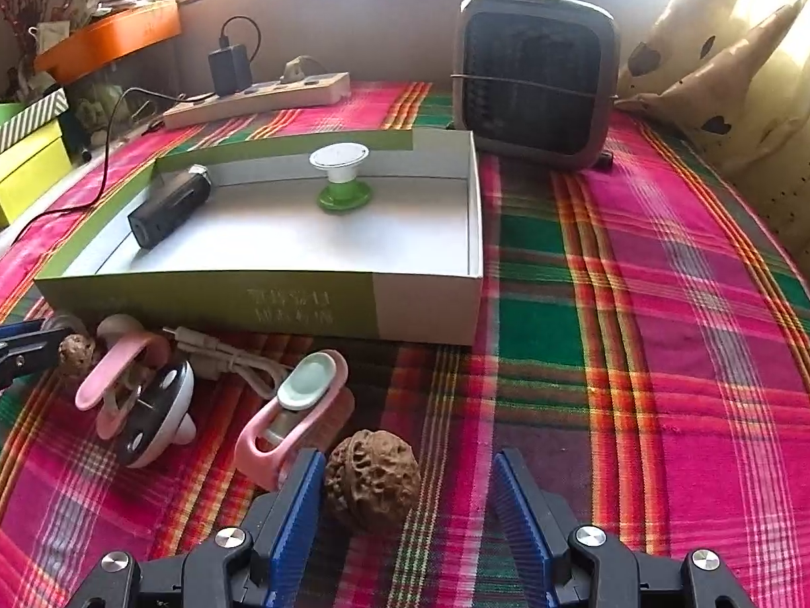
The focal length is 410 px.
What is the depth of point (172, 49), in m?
0.476
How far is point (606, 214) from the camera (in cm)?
22.9
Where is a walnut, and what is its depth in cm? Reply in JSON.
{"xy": [373, 472], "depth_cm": 10.7}
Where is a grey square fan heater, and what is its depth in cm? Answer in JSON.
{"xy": [535, 59], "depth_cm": 20.8}
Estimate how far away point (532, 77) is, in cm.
21.7
